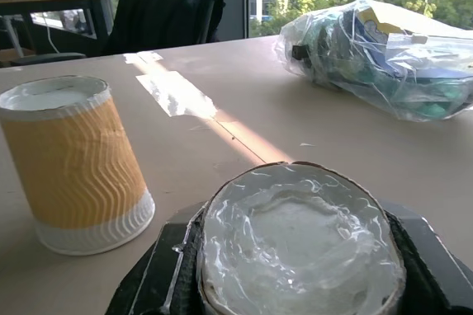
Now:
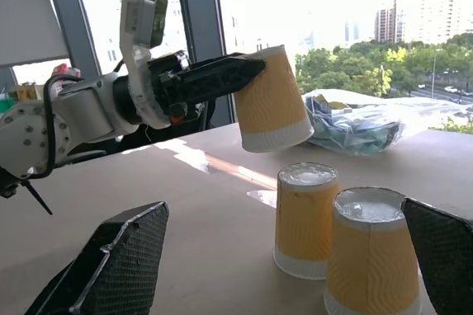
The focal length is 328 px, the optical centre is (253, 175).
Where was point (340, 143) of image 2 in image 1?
[386, 96]
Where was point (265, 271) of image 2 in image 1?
out of view
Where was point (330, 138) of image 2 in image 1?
[372, 84]
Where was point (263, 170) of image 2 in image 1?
[257, 124]
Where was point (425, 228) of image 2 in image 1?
on the gripper
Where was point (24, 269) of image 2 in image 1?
out of view
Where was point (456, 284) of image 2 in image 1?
on the gripper
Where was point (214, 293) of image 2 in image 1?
out of view
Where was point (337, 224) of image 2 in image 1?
out of view
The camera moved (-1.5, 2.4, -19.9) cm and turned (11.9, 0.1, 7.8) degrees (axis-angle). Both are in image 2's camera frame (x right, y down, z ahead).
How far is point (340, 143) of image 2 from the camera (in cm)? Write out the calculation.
Same point in image 1: (386, 96)
Lens distortion: small
Corrected for the turn = (386, 96) rotated by (-11.9, -0.1, -7.8) degrees = (374, 149)
Parallax in x = 374 - 340 = 34 px
Pixels from centre = 374 - 253 = 121 px
Depth = (focal length × move right - pixels from centre × move ahead) / parallax = (328 × (-1.5) - 121 × (-19.9)) / 34 = (-492 - (-2407.9)) / 34 = 1915.9 / 34 = 56.4 cm
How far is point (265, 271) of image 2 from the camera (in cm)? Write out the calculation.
Same point in image 1: out of view, so can't triangulate
Depth ≈ 29.8 cm
